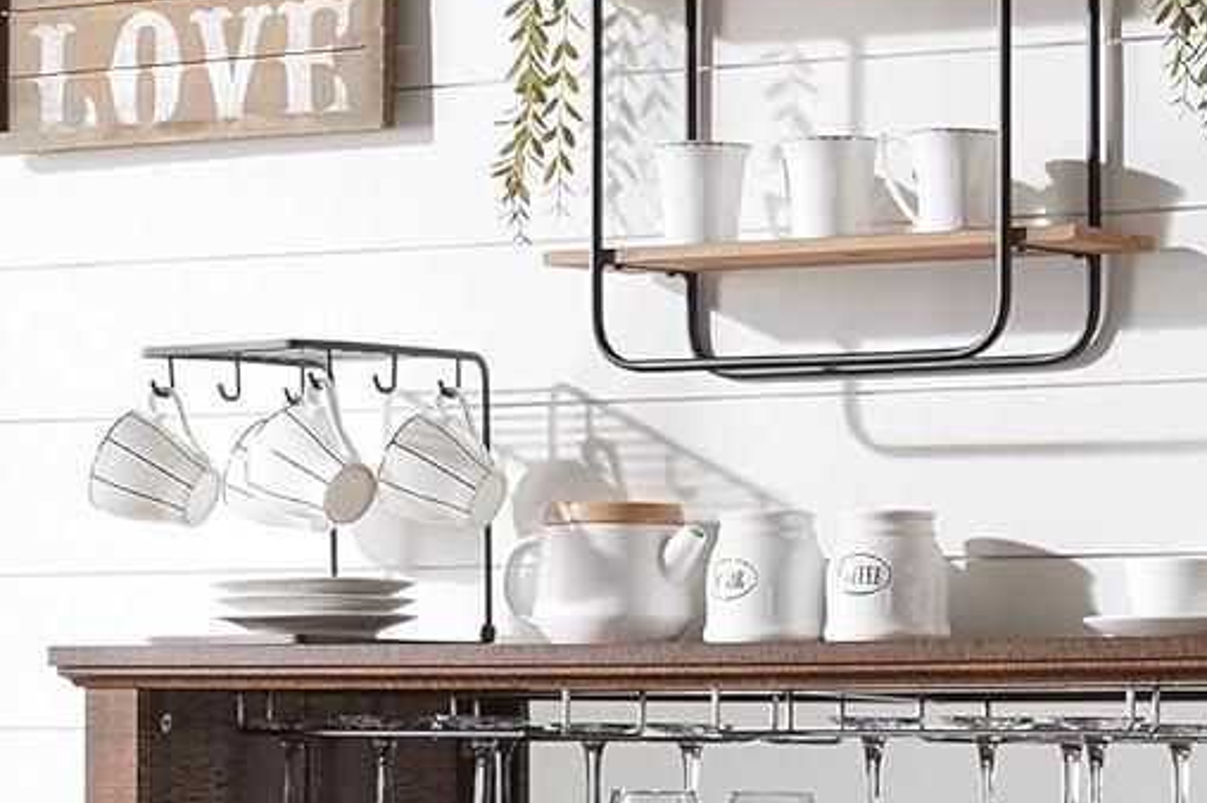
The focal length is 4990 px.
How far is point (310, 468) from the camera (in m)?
4.340
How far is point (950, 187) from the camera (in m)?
4.164
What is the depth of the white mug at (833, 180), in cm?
421.1
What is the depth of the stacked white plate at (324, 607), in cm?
425.0
